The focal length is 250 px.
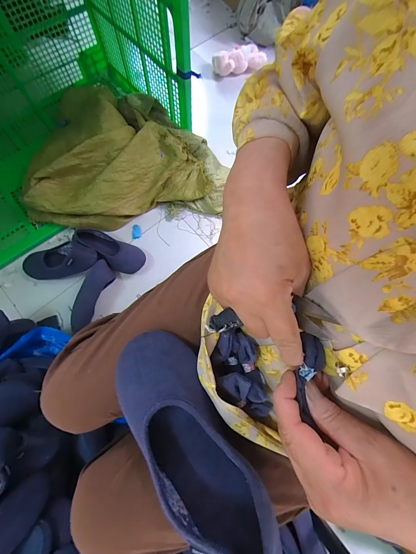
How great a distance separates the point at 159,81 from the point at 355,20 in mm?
926

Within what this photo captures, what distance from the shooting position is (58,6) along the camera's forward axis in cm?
85.6

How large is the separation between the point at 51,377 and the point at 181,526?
230 mm

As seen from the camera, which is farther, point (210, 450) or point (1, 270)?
point (1, 270)

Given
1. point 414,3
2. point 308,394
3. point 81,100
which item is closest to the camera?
point 414,3

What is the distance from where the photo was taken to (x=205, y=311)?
0.324m

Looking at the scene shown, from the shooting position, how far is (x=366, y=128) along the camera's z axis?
14.5cm

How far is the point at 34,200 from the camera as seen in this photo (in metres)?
0.802

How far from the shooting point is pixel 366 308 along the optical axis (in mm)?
157

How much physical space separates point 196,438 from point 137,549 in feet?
0.419

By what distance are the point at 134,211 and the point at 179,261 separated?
240 mm

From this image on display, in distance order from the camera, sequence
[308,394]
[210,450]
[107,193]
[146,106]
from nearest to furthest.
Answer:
[308,394]
[210,450]
[107,193]
[146,106]

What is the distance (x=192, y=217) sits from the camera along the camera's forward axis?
929 mm

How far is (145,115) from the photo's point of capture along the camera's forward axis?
35.56 inches

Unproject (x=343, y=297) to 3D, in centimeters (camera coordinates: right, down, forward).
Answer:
(9.1, 1.4, 17.1)

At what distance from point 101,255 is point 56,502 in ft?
1.975

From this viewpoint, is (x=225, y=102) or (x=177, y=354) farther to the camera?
(x=225, y=102)

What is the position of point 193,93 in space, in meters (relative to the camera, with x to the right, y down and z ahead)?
(-0.065, -0.831, 1.149)

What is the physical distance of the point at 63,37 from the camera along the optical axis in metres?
0.933

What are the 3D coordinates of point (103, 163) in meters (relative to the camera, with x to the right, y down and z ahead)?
(-0.342, -0.370, 0.831)

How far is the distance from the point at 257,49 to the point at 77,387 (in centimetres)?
143.8

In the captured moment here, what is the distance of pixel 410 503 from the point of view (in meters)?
0.154

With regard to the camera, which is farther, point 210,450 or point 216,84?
point 216,84
